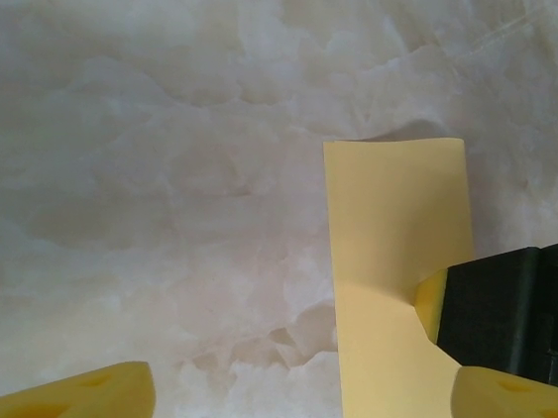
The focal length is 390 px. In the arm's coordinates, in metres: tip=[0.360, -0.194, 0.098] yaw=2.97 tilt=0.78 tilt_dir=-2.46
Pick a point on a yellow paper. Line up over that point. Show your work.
Yellow paper: pixel (396, 193)
Spot straight below the gripper: (194, 339)
Offset right in the image ≈ 0.117 m
Offset up in the image ≈ 0.077 m
Image right, in the arm's axes = (cos(yaw), sin(yaw)) = (cos(2.97), sin(2.97)) = (-0.985, 0.171)
Image up, in the arm's axes = (-sin(yaw), cos(yaw)) = (-0.171, -0.985)
Move = offset right × image right + offset up × image up = 0.117 × (-0.985, 0.171) + 0.077 × (-0.171, -0.985) = (-0.128, -0.056) m
New position = tip + move = (0.360, -0.194) + (-0.128, -0.056) = (0.232, -0.250) m
Distance to move = √((-0.128)² + (-0.056)²) = 0.140 m
Lined up before moving (within 0.02 m)? 0.140 ≥ 0.02, so no
